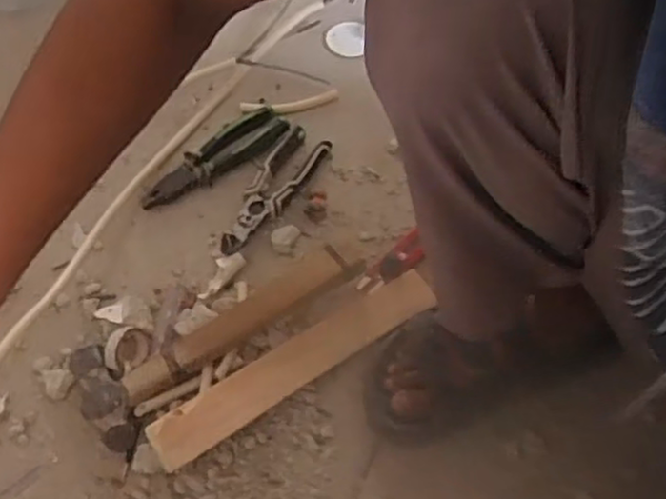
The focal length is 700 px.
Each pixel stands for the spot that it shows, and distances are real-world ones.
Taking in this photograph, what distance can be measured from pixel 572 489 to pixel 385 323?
8.92 inches

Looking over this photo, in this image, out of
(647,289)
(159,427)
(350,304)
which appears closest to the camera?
(647,289)

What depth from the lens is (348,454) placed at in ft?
2.14

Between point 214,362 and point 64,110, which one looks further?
point 214,362

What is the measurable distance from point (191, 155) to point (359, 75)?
0.24 m

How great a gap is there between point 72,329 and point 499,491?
446 mm

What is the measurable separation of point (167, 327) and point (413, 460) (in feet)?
0.90

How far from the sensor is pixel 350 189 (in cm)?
79.9

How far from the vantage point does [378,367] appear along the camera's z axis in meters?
0.68

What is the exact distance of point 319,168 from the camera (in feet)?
2.65

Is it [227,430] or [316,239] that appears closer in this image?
[227,430]

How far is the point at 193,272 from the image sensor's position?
0.74m

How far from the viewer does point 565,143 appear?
321 mm

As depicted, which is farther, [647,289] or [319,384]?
[319,384]

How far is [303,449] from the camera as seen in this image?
2.149 feet

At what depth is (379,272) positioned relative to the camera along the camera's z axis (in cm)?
73.3

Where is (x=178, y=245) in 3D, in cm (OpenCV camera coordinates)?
(-16.9, -0.5, 77.0)

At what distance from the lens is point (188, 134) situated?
82.8 cm

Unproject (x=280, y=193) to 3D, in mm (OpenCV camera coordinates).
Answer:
(-57, -61, 765)

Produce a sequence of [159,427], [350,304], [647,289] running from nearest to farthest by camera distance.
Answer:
[647,289]
[159,427]
[350,304]

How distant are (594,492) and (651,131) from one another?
44.9 cm

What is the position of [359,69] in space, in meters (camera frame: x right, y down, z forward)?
(0.033, -0.225, 0.880)

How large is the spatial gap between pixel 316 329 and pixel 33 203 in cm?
35.7
